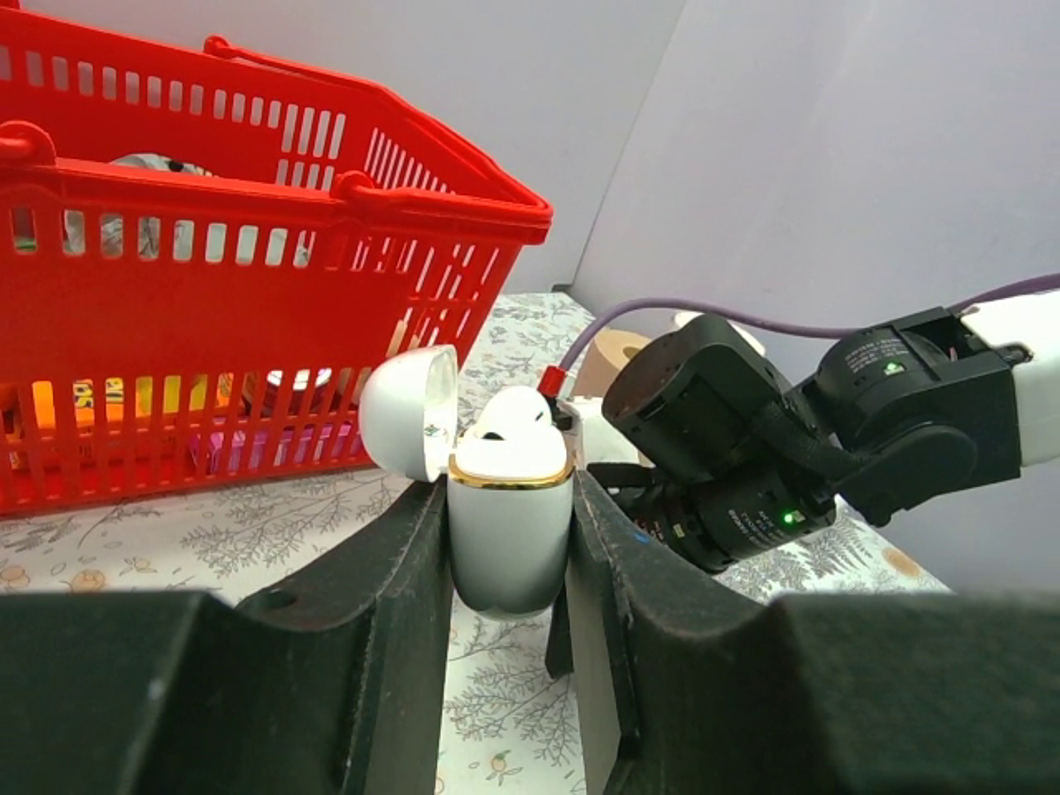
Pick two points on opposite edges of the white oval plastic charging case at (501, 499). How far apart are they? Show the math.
Physical span ~ 5.1 cm
Edge pixels: (407, 353), (559, 589)
Span in the image = sqrt((559 - 407)**2 + (589 - 353)**2) = 281 px
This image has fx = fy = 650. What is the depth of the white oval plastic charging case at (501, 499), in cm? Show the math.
Depth = focal length * physical span / span in the image = 650 * 5.1 / 281 = 11.8 cm
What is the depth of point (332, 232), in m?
0.36
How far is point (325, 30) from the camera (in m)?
0.61
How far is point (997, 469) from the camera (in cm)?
27.6
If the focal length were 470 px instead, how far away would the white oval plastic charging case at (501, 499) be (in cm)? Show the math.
Depth = focal length * physical span / span in the image = 470 * 5.1 / 281 = 8.5 cm
